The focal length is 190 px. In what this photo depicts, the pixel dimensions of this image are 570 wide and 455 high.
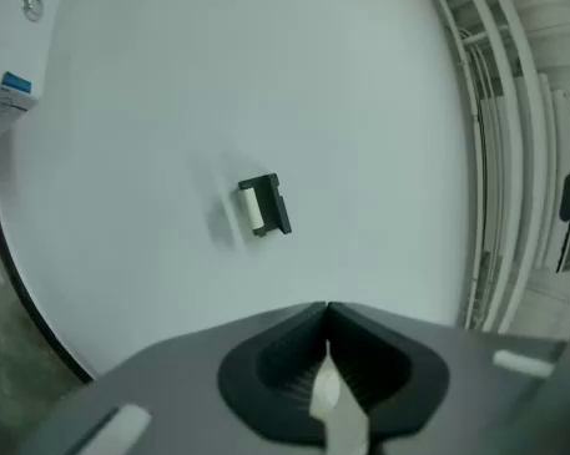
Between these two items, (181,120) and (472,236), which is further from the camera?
(472,236)

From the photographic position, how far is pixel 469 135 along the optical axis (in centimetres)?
29.6

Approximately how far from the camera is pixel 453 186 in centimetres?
30.3

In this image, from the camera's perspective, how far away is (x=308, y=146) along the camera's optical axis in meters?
0.21

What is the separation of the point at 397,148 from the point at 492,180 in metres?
0.36

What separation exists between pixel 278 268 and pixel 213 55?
0.27 meters

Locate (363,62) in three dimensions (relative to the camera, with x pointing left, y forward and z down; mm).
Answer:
(-109, 204, -248)

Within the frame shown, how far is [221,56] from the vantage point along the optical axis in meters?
0.17

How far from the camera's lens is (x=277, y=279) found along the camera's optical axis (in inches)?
9.41

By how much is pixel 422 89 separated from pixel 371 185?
236 millimetres

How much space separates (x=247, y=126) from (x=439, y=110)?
1.241 ft

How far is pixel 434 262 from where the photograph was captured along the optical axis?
32.4cm

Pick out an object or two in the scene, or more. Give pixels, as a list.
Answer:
- paper scrap [337,419]

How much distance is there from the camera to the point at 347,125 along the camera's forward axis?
219mm

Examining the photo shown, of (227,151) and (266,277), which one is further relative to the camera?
(266,277)

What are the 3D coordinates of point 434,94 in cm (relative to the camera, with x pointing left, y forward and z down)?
(-29.2, 24.7, -26.8)

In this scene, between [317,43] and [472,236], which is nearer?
[317,43]

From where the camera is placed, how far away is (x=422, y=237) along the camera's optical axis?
0.976 feet
